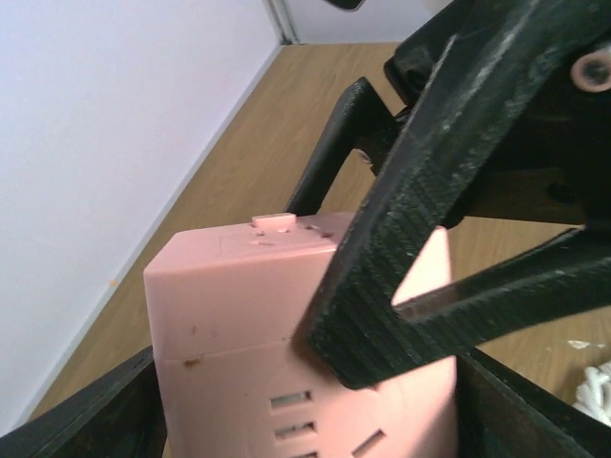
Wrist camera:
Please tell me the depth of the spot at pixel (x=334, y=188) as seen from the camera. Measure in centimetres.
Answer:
It's 44.9 centimetres away.
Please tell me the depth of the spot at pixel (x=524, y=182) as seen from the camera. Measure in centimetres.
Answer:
It's 11.0 centimetres away.
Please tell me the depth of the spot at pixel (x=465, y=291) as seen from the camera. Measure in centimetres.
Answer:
It's 6.5 centimetres away.
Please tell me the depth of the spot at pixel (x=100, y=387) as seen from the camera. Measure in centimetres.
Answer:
It's 6.8 centimetres away.
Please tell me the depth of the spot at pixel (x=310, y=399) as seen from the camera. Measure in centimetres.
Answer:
It's 7.0 centimetres away.
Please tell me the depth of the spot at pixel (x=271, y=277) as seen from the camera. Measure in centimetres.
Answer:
It's 6.6 centimetres away.
